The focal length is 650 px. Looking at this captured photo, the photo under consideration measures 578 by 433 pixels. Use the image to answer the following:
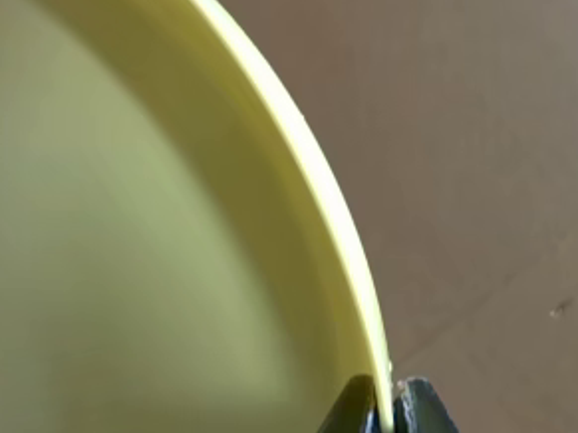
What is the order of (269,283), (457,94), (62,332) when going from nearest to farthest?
1. (269,283)
2. (62,332)
3. (457,94)

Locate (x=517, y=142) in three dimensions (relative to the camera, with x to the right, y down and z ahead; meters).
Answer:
(0.173, -0.056, 0.466)

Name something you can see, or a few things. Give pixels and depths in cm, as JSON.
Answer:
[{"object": "yellow plate", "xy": [20, 187], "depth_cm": 14.3}]

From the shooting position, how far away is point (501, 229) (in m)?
0.49

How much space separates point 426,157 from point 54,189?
1.285ft

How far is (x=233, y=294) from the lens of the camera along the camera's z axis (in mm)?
128

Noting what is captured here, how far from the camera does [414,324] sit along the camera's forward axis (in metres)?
0.53

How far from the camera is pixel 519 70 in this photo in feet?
1.49

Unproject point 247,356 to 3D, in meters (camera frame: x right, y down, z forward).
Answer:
(-0.007, 0.027, 0.128)

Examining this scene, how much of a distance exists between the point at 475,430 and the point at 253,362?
461 mm

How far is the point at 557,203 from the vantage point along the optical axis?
46.5cm

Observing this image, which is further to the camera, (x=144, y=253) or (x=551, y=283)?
(x=551, y=283)

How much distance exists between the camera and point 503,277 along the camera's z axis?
0.49 meters

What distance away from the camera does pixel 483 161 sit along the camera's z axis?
480mm

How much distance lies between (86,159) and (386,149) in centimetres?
39.4

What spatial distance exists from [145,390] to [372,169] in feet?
1.29

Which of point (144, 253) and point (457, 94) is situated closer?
point (144, 253)

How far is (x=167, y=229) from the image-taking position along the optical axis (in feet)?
0.43
